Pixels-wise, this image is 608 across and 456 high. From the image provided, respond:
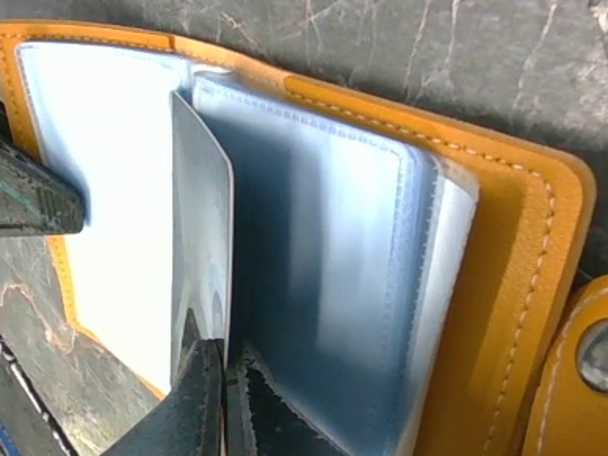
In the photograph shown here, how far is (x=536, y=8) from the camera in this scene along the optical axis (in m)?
0.097

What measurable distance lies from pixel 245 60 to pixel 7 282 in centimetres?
20.4

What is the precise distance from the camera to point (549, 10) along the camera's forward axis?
0.096 m

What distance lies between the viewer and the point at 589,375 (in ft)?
0.298

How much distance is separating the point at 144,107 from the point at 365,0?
65 mm

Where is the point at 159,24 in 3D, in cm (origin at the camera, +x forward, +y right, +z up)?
(16.2, -3.5, 4.8)

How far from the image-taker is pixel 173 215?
6.39 inches

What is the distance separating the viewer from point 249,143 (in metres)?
0.132

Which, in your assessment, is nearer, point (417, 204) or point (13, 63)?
point (417, 204)

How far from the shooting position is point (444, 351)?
0.113 meters

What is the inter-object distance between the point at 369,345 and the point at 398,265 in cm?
1.7

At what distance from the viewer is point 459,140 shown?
10.2 cm

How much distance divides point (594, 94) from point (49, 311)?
221 millimetres

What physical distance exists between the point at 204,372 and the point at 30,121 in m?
0.108

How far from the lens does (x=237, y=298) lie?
144mm

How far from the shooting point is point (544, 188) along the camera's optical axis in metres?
0.095

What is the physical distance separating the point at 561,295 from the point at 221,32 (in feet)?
0.290

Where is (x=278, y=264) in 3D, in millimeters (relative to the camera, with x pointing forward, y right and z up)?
(132, -5, -7)

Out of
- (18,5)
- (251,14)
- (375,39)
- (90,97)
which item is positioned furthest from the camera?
(18,5)

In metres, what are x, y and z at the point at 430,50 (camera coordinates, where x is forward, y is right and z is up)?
(0.110, 0.019, 0.027)

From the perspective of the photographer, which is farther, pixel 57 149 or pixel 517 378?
pixel 57 149

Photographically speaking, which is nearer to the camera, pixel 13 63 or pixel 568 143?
pixel 568 143

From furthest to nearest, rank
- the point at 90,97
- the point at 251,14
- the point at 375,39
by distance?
the point at 90,97, the point at 251,14, the point at 375,39
